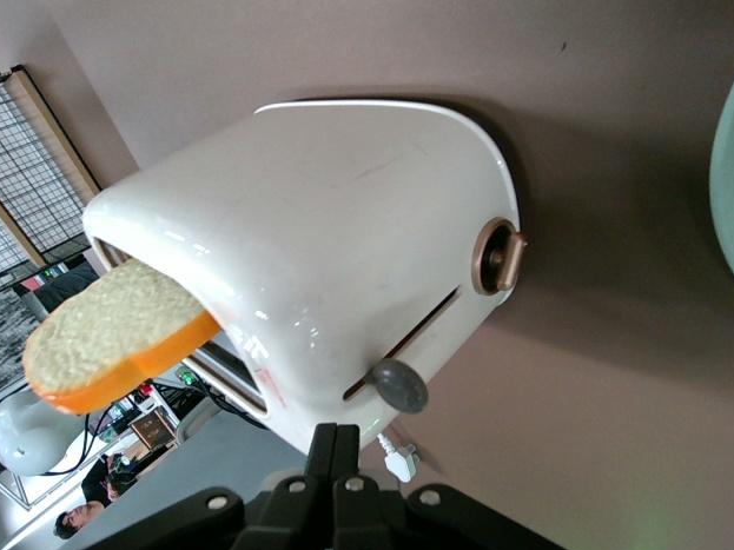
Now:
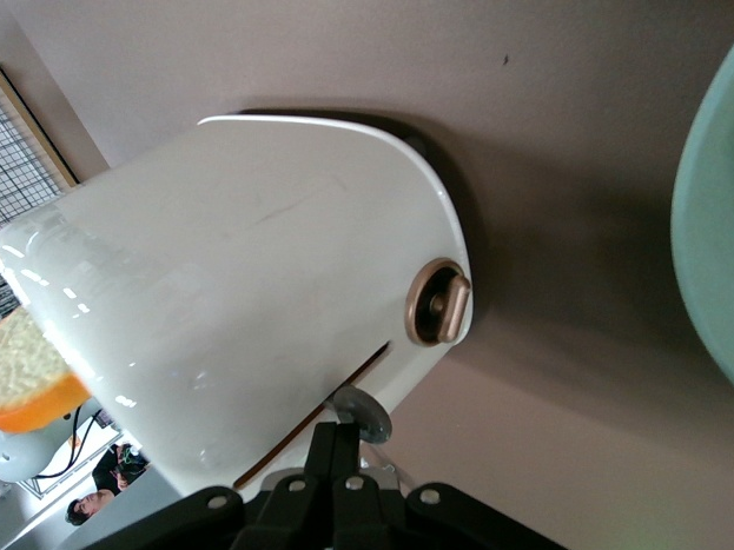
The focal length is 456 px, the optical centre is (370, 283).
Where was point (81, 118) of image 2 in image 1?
[113, 115]
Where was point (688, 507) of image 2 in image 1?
[708, 443]
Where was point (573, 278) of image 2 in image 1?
[612, 236]
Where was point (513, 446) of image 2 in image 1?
[542, 407]
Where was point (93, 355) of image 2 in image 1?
[237, 279]
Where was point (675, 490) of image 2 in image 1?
[697, 429]
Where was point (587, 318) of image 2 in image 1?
[623, 272]
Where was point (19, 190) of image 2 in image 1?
[34, 189]
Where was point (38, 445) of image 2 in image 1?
[51, 441]
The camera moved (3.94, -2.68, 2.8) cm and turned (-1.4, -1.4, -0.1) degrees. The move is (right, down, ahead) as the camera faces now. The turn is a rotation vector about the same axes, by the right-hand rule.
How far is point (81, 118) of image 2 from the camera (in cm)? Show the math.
In image 1: (113, 115)
Lens distortion: small
Without the rotation = (113, 115) rotated by (1.4, 1.4, 0.1) degrees = (125, 104)
Disparity in x = 125 - 81 = 44 px
Pixels from centre = 125 - 370 = -245 px
Depth = (focal length · move right - pixels from centre · move ahead) / disparity = (456 · 3.94 - (-245) · 2.8) / 44 = (1796.64 - (-686)) / 44 = 2482.64 / 44 = 56.4 cm
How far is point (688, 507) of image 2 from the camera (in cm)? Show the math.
In image 1: (708, 443)
Lens distortion: small
Without the rotation = (708, 443) rotated by (1.4, 1.4, 0.1) degrees = (722, 434)
Disparity in y = 434 - 507 = -73 px
Pixels from centre = 434 - 283 = 151 px
Depth = (focal length · move down - pixels from centre · move ahead) / disparity = (456 · (-2.68) - 151 · 2.8) / (-73) = (-1222.08 - 422.8) / (-73) = -1644.88 / (-73) = 22.5 cm
